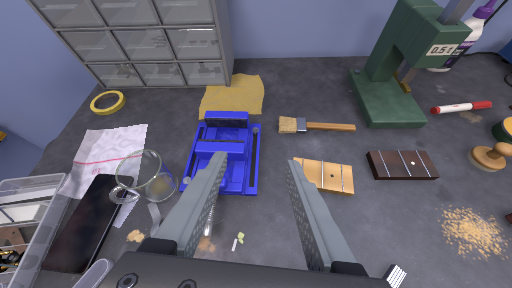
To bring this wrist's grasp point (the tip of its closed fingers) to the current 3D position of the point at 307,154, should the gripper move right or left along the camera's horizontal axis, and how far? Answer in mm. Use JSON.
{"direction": "right", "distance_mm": 107}

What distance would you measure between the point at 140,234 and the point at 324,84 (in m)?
0.534

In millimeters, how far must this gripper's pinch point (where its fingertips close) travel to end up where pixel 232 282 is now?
119

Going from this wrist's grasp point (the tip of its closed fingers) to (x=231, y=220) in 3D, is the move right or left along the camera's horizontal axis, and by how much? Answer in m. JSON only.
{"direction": "left", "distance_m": 0.043}

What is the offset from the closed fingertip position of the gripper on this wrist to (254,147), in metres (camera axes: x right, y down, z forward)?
(-0.004, -0.010, 0.234)

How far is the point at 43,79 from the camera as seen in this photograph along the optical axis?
0.694 meters

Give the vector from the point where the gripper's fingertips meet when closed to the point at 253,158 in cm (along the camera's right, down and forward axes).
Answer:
(-0.6, 1.2, 21.9)

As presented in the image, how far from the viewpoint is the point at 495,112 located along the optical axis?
43.6 centimetres

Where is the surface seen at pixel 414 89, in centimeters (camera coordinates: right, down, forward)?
(41.7, -14.3, 48.8)

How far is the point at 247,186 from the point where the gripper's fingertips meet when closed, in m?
0.184

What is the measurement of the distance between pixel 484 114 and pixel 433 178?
263mm

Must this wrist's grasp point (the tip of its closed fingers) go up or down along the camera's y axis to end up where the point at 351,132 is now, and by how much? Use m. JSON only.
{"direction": "up", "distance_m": 0.044}

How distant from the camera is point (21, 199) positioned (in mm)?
323

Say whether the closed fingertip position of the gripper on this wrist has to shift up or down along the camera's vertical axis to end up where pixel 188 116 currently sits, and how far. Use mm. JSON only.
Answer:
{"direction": "up", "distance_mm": 86}

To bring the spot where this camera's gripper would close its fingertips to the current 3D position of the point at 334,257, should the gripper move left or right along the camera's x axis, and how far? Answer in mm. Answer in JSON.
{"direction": "right", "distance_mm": 31}

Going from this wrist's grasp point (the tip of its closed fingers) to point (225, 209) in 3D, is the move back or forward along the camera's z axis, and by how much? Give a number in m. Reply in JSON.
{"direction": "forward", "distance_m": 0.163}

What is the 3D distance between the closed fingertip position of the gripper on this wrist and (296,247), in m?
0.204

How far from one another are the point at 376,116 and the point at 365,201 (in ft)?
0.633

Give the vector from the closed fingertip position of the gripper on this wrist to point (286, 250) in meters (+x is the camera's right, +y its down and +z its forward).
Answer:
(0.048, 0.150, 0.125)

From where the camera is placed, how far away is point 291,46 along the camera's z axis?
578 millimetres
